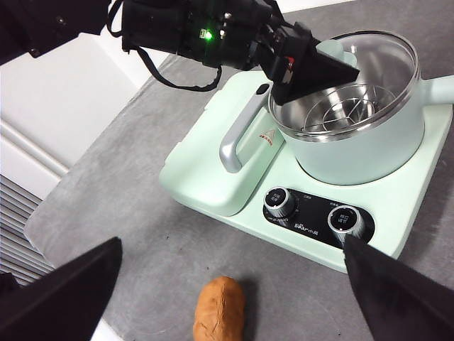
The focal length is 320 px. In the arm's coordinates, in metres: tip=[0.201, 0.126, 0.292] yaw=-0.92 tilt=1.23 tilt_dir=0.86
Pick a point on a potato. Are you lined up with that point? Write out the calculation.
Potato: pixel (220, 310)
Where the gripper would land if it went straight down: below the picture
Offset right in the picture ≈ -0.139 m
Offset up in the picture ≈ 0.081 m
Picture right, in the arm's axes = (cos(yaw), sin(yaw)) = (cos(-0.92), sin(-0.92)) = (0.606, -0.796)
Picture up, in the arm's axes = (-sin(yaw), cos(yaw)) = (0.796, 0.606)
Move = offset right * picture right + offset up * picture up = -0.139 * (0.606, -0.796) + 0.081 * (0.796, 0.606) = (-0.020, 0.160) m
Target = tip + move = (0.201, 0.126) + (-0.020, 0.160) = (0.181, 0.286) m
Distance to move = sqrt((-0.020)^2 + 0.160^2) = 0.161 m
Lined up (within 0.02 m)? 0.161 >= 0.02, so no
